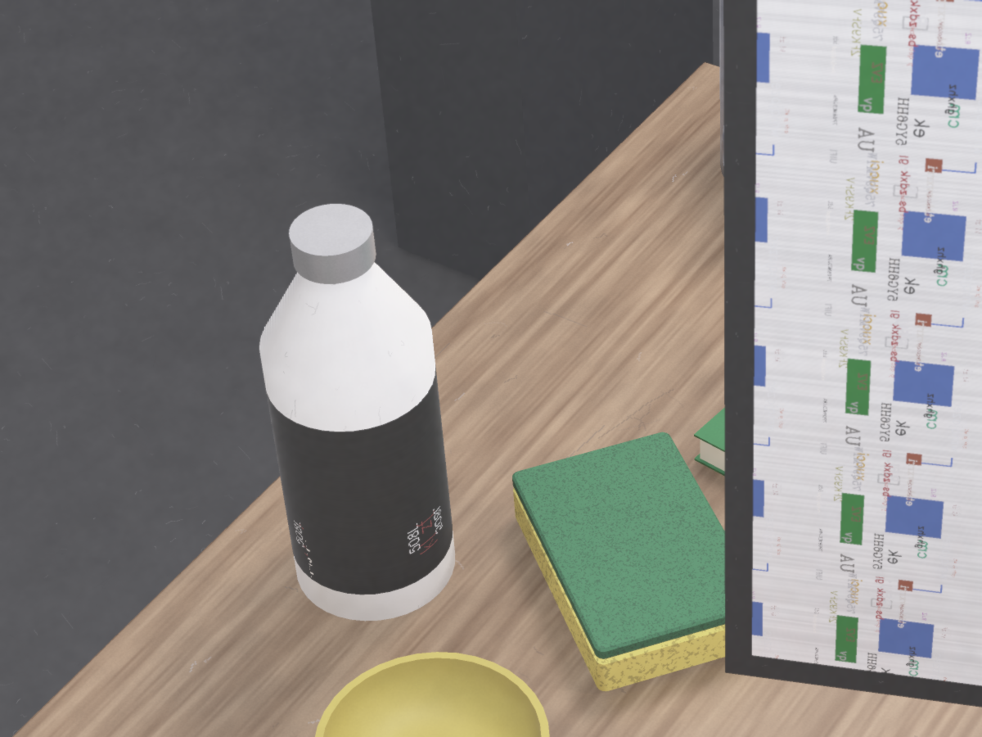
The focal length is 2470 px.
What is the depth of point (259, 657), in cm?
96.2
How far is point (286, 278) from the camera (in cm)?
244.3
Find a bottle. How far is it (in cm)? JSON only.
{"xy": [357, 426], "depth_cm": 90.5}
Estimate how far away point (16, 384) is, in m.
2.349
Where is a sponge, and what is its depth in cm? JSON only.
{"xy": [628, 558], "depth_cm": 95.5}
